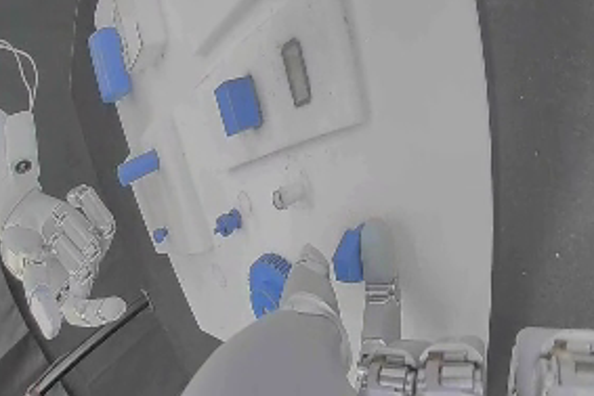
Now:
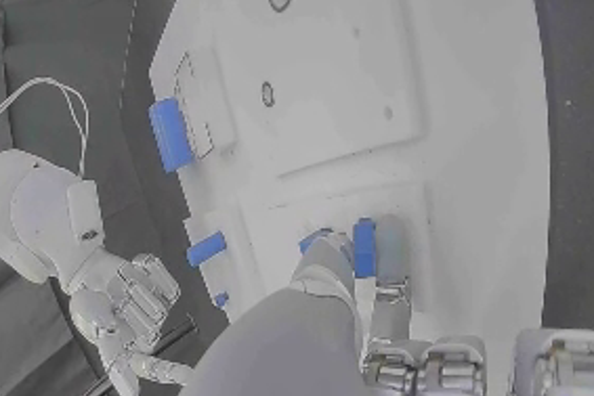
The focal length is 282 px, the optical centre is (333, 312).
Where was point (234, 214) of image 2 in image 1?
[166, 124]
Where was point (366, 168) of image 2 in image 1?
out of view
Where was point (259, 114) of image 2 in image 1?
out of view
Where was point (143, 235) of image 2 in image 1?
hidden
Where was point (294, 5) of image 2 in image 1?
out of view
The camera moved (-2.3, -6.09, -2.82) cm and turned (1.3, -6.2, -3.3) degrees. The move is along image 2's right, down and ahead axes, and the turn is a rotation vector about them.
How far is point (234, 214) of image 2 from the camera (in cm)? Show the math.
In image 1: (166, 124)
Lens distortion: too large to triangulate
Depth ≈ 24.4 cm
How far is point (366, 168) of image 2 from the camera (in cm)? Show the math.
In image 1: out of view, so can't triangulate
Depth ≈ 13.4 cm
